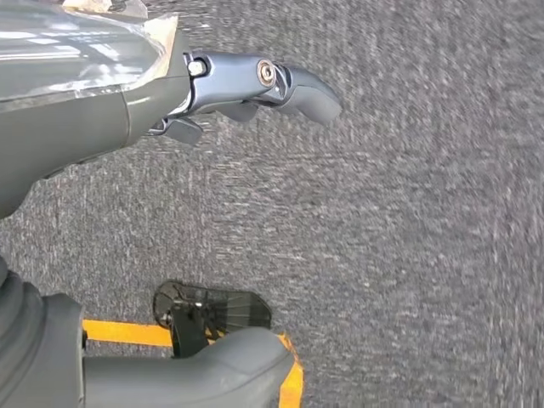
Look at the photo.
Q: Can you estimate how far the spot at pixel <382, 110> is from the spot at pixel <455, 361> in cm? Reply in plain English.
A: About 35.6 cm.
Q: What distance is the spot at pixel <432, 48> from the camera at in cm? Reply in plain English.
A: Estimated at 46.8 cm.
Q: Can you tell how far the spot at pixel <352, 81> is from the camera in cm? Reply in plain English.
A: I'd say 48.2 cm.
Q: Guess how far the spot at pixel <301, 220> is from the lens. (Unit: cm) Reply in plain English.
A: It's 51.1 cm away.
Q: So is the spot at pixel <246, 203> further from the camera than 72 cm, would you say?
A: No.
